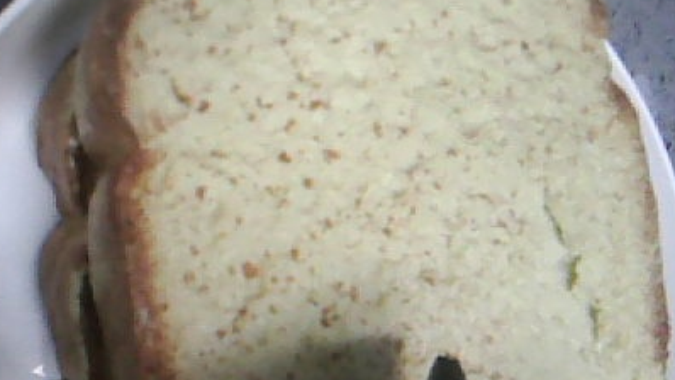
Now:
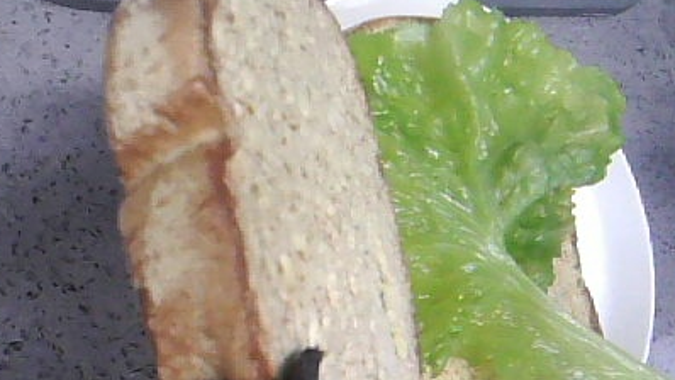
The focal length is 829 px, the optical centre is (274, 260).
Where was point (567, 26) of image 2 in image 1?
out of view
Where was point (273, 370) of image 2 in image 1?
moved
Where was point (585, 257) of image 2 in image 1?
hidden
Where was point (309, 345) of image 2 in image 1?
moved
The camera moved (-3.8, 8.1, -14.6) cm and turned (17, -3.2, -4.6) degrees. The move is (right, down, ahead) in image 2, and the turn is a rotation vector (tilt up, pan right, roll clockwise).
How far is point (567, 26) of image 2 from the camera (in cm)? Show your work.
In image 1: out of view, so can't triangulate
Depth by eye ~ 37.2 cm
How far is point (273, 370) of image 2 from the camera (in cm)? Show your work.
In image 1: it moved, so can't triangulate
Depth by eye ~ 11.8 cm
